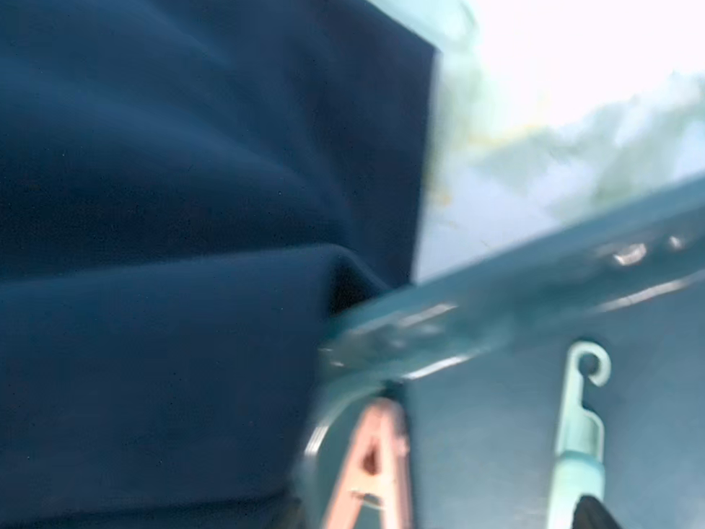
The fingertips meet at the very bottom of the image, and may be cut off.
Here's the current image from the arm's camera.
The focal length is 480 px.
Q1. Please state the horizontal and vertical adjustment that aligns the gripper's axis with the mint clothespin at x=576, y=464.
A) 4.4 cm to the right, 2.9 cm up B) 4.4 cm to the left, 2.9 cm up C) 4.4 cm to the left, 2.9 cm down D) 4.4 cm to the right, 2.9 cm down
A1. D)

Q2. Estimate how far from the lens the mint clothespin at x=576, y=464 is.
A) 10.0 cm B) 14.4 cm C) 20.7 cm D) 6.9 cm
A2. B)

